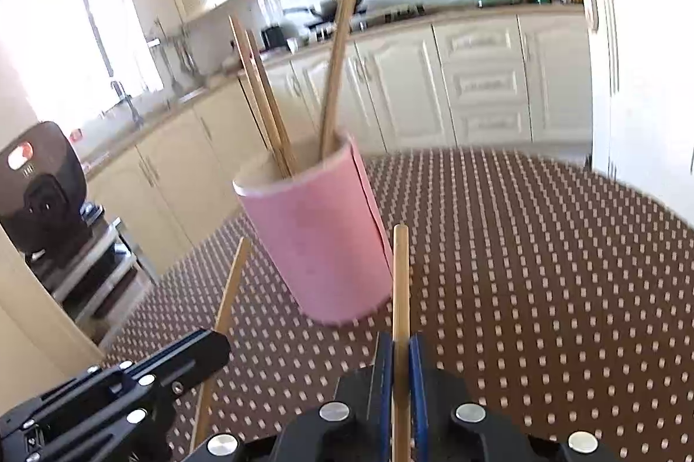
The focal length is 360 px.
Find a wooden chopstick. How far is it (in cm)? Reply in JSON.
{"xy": [345, 5], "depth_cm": 21.1}
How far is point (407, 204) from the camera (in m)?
0.34
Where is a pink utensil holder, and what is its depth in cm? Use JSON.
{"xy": [316, 222], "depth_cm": 19.7}
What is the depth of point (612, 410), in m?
0.15
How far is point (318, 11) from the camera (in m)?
1.68
